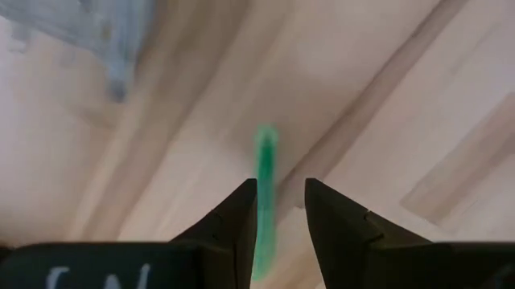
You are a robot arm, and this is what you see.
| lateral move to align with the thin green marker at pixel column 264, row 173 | 0.008 metres to the left |
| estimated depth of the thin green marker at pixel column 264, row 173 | 0.128 metres |
